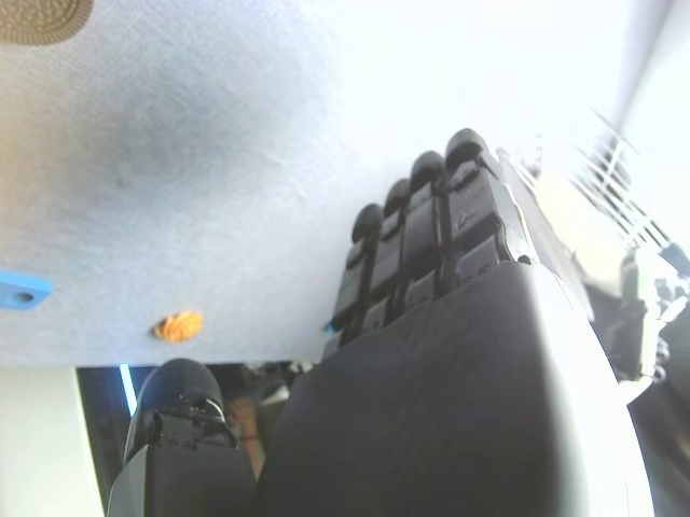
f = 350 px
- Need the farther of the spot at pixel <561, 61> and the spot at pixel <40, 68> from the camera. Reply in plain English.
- I think the spot at pixel <561, 61>.
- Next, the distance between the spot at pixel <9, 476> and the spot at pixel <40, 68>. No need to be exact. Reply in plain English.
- Approximately 0.53 meters.
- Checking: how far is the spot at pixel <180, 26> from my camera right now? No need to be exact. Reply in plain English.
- Depth: 0.15 meters.
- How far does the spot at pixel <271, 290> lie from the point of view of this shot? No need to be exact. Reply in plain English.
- Close to 0.39 meters.
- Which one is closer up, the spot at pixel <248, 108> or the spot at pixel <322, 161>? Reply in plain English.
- The spot at pixel <248, 108> is closer to the camera.
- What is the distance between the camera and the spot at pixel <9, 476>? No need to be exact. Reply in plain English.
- That's 0.42 meters.
